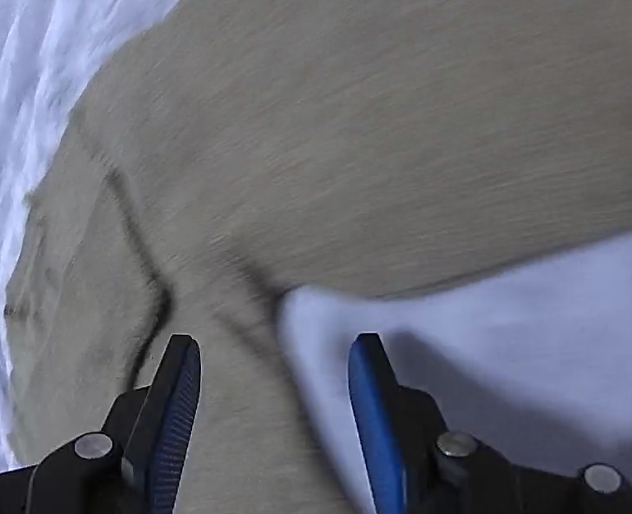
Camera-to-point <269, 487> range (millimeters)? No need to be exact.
145 millimetres.
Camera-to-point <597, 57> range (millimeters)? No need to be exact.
83 millimetres.
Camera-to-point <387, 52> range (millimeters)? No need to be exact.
113 millimetres.
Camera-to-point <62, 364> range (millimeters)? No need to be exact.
285 millimetres.
